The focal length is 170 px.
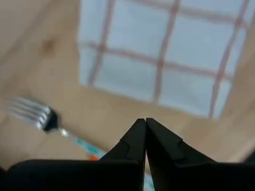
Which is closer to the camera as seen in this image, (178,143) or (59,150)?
(178,143)

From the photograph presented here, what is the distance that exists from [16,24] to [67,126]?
0.132 metres

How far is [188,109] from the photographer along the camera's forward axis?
227mm

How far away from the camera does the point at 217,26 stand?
21.8 centimetres

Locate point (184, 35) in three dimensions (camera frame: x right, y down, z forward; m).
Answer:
(0.071, -0.075, 0.215)

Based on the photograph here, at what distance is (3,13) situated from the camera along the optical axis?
0.622ft

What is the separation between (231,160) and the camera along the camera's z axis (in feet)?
0.796

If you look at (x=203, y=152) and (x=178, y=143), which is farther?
(x=203, y=152)

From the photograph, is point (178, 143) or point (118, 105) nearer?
point (178, 143)

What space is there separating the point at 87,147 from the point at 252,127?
0.227m

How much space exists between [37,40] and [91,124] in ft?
0.386

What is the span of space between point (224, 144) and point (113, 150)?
0.748 feet

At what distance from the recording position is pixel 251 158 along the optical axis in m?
0.246

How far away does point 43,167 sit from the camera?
3.5 cm

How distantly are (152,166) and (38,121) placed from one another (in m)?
0.173

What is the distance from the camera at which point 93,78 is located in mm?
209

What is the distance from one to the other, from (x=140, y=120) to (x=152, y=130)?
1.9 cm

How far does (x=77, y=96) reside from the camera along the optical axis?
0.210 metres

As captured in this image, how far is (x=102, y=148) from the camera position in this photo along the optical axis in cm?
22.1

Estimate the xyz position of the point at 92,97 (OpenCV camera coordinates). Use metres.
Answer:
(-0.044, 0.003, 0.212)

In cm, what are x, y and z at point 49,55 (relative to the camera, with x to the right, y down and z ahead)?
(-9.2, -4.7, 20.1)
